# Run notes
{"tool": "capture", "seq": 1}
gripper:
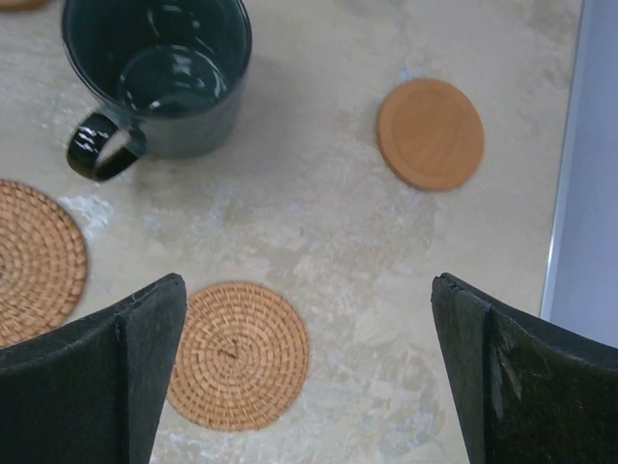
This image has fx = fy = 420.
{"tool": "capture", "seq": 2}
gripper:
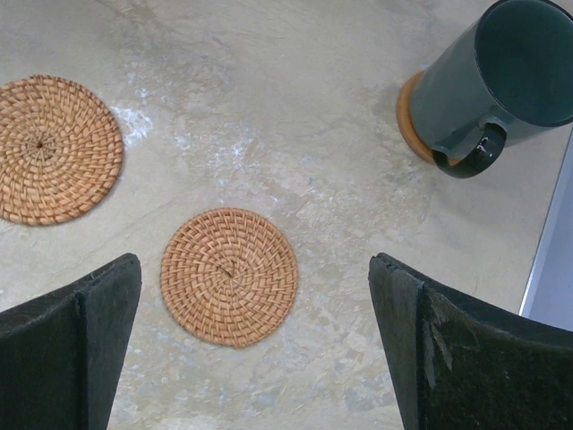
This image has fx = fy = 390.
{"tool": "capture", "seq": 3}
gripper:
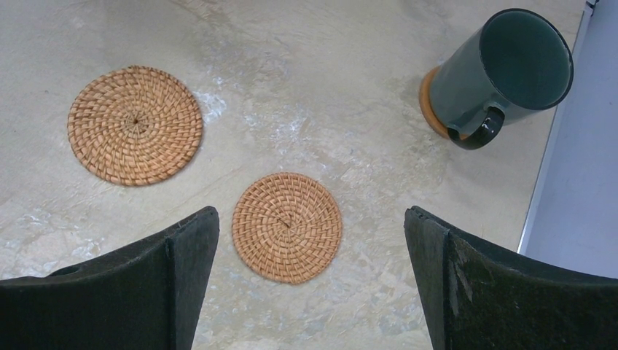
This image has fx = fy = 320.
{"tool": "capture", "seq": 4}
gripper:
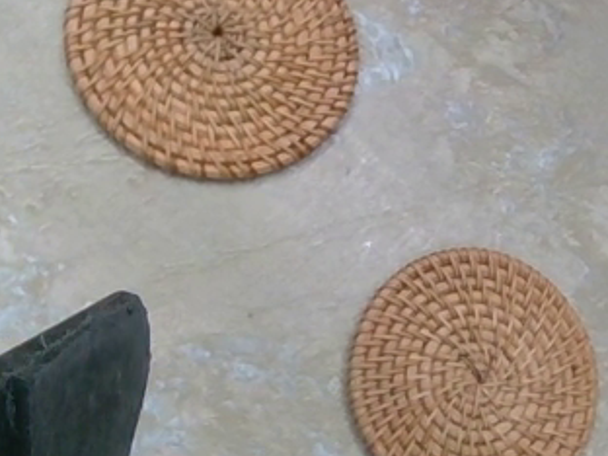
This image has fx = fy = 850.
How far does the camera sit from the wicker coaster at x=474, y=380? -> 30.8 centimeters
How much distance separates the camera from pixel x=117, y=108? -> 30.6 centimeters
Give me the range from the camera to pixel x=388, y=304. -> 31.0 centimeters
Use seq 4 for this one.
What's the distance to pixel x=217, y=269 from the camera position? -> 30.5 centimeters
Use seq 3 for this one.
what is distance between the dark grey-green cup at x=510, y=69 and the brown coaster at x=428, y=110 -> 8.7 centimeters
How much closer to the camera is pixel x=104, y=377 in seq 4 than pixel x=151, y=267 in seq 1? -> 14.4 centimeters
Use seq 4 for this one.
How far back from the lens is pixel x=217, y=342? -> 29.9 centimeters
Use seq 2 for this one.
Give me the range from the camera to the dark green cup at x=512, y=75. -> 31.8 centimeters
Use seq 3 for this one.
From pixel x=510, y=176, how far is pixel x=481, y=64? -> 15.8 centimeters
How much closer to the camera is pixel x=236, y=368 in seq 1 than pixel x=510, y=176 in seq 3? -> 7.2 centimeters
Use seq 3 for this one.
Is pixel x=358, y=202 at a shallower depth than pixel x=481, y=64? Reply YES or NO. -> NO
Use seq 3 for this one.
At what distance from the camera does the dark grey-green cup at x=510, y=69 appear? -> 31.4 centimeters
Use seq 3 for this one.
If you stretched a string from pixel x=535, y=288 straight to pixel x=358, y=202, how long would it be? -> 24.4 centimeters
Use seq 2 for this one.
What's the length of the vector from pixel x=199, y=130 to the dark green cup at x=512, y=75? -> 24.9 centimeters
